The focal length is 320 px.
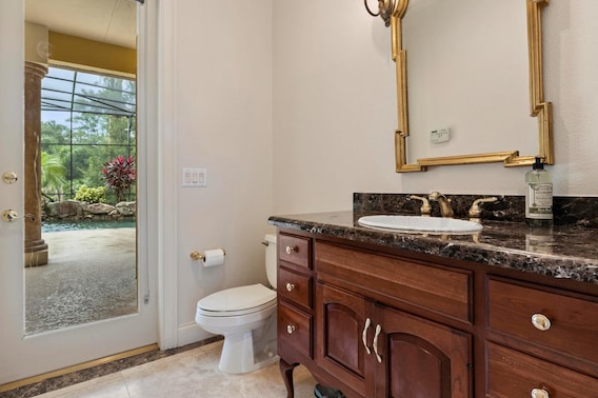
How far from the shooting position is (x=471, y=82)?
1.36 metres

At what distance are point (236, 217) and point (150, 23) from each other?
1.40m

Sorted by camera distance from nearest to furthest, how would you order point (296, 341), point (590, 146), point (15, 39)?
point (590, 146), point (296, 341), point (15, 39)

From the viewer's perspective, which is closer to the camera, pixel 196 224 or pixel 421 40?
pixel 421 40

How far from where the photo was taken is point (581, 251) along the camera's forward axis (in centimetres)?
68

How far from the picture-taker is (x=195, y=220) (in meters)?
2.19

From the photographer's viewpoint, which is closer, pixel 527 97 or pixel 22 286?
pixel 527 97

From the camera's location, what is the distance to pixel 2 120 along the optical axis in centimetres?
167

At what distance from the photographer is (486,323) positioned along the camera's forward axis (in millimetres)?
765

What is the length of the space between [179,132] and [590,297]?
2.09 meters

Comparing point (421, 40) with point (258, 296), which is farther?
point (258, 296)

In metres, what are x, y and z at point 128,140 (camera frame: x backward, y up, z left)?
(-2.07, 0.38, 1.09)

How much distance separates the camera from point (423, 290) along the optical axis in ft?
2.94

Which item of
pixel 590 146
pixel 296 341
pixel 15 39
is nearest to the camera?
pixel 590 146

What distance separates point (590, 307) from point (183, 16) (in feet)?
7.95

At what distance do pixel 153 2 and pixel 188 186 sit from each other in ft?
4.00

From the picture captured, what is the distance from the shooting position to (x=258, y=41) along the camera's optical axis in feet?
8.10

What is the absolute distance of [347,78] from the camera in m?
1.89

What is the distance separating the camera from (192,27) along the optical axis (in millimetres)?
2145

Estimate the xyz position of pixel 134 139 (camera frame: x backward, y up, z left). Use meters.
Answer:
(-2.08, 0.38, 1.06)

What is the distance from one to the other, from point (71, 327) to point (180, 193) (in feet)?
3.19

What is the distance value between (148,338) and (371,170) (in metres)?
1.76

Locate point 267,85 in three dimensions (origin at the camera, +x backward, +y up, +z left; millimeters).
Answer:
(-2522, 887, 244)
